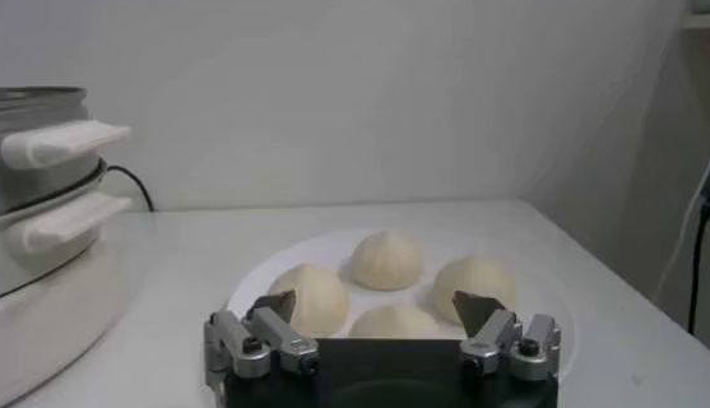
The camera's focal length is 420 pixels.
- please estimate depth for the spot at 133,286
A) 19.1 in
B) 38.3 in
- A
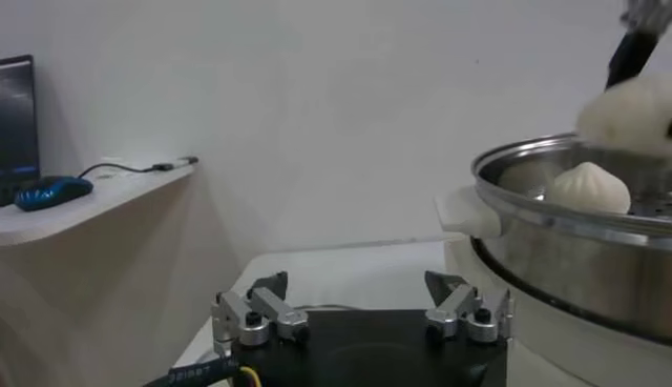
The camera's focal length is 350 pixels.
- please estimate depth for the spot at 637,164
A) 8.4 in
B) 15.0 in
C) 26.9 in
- B
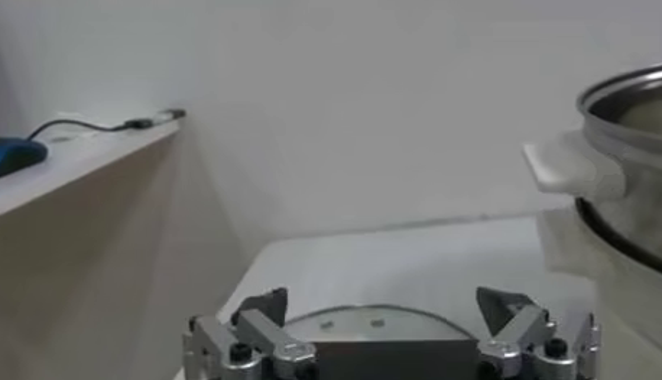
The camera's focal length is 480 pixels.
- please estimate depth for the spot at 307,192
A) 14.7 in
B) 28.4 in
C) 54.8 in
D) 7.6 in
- B
